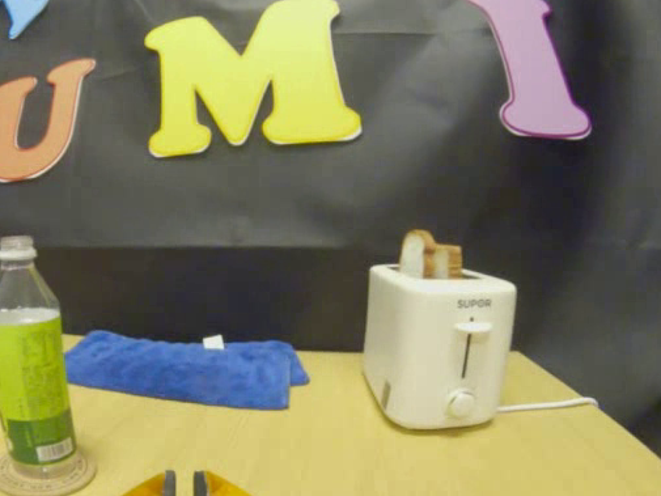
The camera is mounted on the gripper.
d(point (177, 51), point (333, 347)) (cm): 68.6
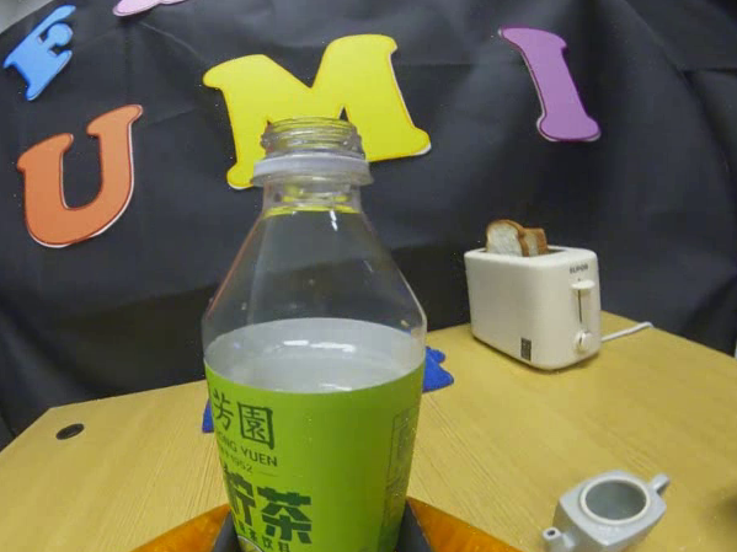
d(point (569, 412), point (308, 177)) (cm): 37.9
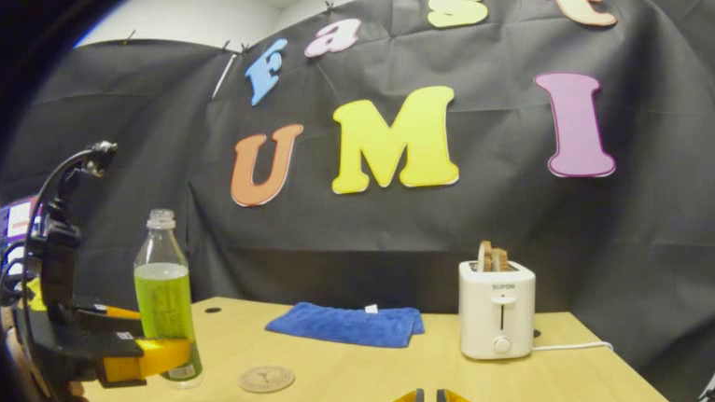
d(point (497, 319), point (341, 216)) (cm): 57.9
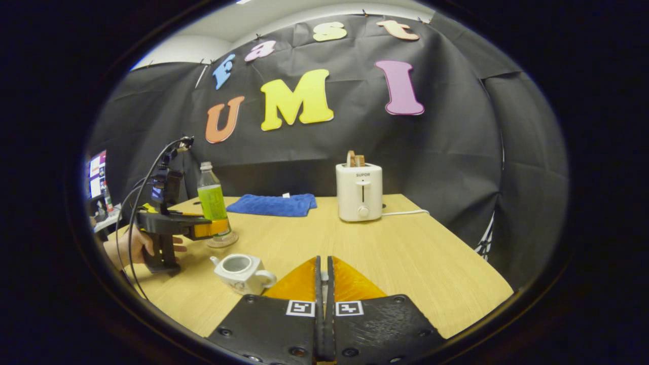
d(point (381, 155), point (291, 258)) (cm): 55.9
